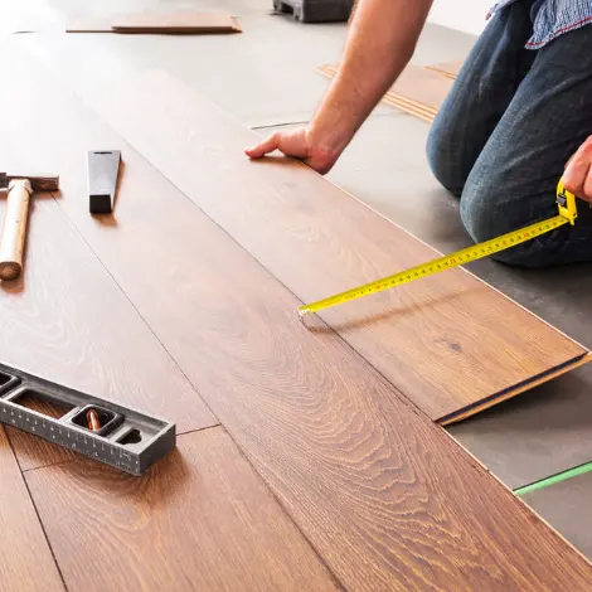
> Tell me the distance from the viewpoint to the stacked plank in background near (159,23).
Approximately 358 cm.
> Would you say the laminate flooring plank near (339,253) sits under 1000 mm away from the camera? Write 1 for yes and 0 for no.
0
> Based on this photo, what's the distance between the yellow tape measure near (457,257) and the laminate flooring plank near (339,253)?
Approximately 18 cm.
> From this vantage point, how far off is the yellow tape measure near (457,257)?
Approximately 181 cm.
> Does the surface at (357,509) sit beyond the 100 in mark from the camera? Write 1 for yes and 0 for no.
0
